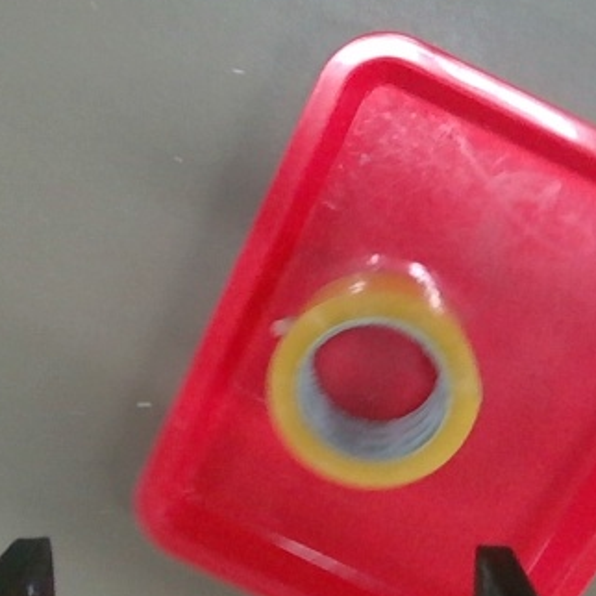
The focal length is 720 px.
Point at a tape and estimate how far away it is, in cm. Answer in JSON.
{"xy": [363, 454], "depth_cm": 40.0}
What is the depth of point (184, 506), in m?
0.456
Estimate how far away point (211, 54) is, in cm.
39.5
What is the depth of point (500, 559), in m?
0.139
